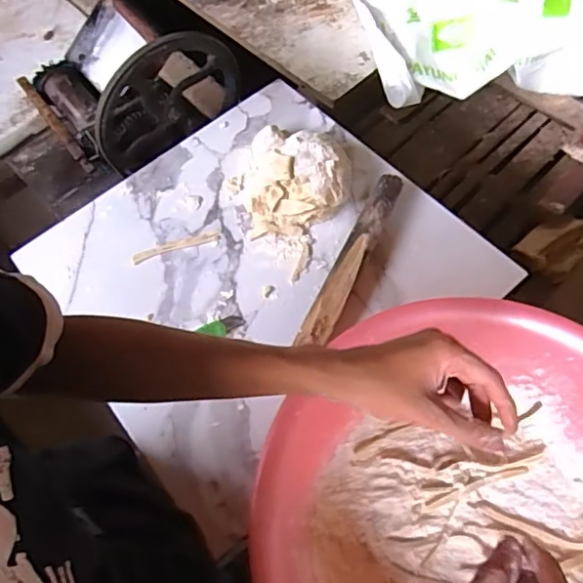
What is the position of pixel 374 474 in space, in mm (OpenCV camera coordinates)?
(89, 193, 640)

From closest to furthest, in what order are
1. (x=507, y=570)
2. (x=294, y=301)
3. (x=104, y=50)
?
(x=507, y=570) → (x=294, y=301) → (x=104, y=50)

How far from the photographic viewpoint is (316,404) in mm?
599

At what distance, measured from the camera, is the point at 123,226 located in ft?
2.608

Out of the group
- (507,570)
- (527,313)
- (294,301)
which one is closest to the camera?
(507,570)

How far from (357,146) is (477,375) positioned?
482 mm

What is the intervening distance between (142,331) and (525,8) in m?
0.939

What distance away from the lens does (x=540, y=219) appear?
115.4 centimetres

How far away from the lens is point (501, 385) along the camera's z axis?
433mm

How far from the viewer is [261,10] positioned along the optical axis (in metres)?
1.264

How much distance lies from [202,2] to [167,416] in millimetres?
1014

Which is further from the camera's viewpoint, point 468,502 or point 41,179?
point 41,179

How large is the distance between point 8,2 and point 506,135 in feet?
4.046

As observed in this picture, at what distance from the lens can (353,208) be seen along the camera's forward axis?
77.9cm

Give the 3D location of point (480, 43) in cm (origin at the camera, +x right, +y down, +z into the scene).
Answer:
(36.0, -47.5, 106.5)

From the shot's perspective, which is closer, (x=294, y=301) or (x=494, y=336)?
(x=494, y=336)

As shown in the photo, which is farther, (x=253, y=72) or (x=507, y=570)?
(x=253, y=72)

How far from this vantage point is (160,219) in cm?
79.0

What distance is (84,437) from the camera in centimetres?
67.1

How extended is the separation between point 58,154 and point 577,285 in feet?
3.340

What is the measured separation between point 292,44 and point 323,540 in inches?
39.57

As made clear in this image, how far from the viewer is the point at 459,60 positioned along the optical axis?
1.096 m

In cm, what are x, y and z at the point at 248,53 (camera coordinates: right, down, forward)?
(-9.4, -52.3, 121.3)
